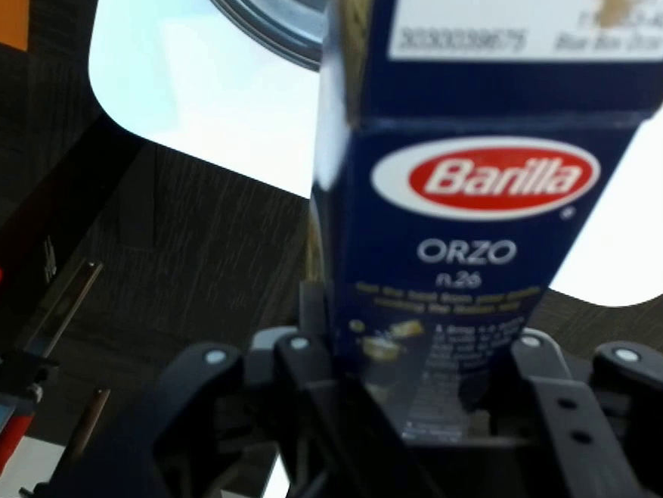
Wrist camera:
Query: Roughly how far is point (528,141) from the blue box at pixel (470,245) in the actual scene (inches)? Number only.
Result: 0.8
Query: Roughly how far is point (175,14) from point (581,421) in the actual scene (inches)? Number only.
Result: 12.0
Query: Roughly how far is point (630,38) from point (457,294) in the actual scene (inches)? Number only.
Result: 1.8
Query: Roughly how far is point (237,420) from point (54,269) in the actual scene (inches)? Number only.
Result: 24.4
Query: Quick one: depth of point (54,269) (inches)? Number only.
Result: 25.5
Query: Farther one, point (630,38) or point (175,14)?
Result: point (175,14)
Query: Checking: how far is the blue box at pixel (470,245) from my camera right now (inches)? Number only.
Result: 3.4
